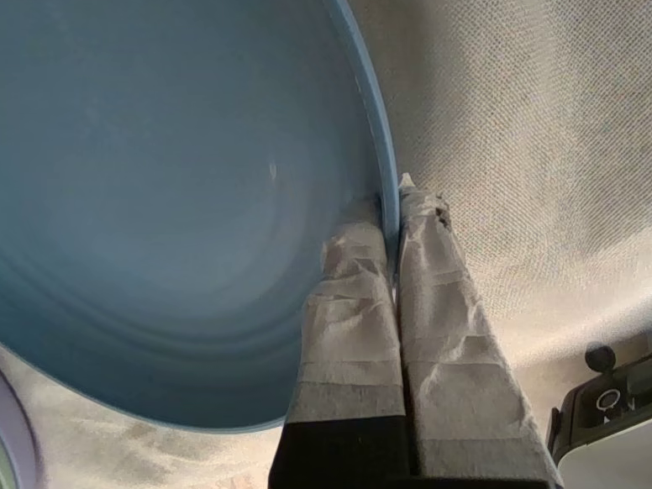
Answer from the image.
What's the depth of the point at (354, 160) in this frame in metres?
0.134 m
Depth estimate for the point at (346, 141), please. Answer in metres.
0.133 m
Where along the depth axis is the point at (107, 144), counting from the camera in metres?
0.173 m
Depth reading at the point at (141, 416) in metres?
0.184 m
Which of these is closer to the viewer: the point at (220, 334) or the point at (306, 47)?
The point at (306, 47)
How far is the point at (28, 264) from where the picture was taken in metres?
0.198 m
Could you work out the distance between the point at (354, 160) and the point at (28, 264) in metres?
0.133 m
